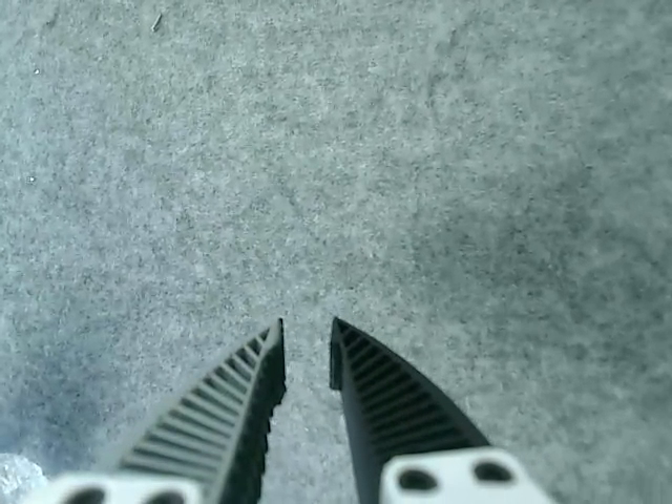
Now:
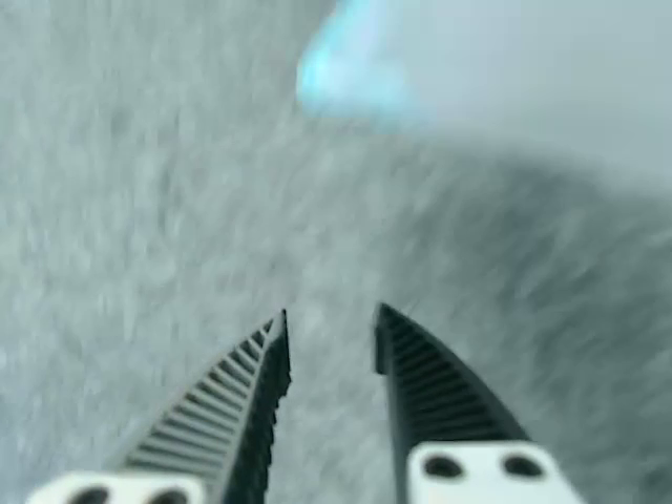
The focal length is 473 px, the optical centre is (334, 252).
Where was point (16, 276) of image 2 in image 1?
[240, 104]
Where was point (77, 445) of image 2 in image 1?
[273, 302]
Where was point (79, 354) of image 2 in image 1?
[297, 210]
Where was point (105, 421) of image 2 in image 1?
[311, 288]
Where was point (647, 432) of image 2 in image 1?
out of view
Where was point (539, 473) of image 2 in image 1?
on the gripper
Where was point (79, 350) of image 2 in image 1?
[298, 205]
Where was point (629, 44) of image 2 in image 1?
out of view
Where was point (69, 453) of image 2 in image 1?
[263, 307]
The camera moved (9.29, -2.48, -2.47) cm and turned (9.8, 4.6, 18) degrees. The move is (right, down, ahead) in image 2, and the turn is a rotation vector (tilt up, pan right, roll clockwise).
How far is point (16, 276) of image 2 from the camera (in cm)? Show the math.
Same point in image 1: (240, 104)
Lens distortion: small
Corrected for the turn = (240, 104) rotated by (-9.8, -4.6, -18) degrees = (175, 227)
Parallax in x = 175 - 16 = 159 px
Pixels from centre = 175 - 334 = -159 px
Depth = (focal length · move right - pixels from centre · move ahead) / parallax = (473 · 9.29 - (-159) · (-2.47)) / 159 = (4394.17 - 392.73) / 159 = 4001.44 / 159 = 25.2 cm
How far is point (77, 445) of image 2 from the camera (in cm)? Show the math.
Same point in image 1: (273, 302)
Lens distortion: small
Corrected for the turn = (273, 302) rotated by (-9.8, -4.6, -18) degrees = (264, 410)
Parallax in x = 264 - 77 = 187 px
Pixels from centre = 264 - 334 = -70 px
Depth = (focal length · move right - pixels from centre · move ahead) / parallax = (473 · 9.29 - (-70) · (-2.47)) / 187 = (4394.17 - 172.9) / 187 = 4221.27 / 187 = 22.6 cm
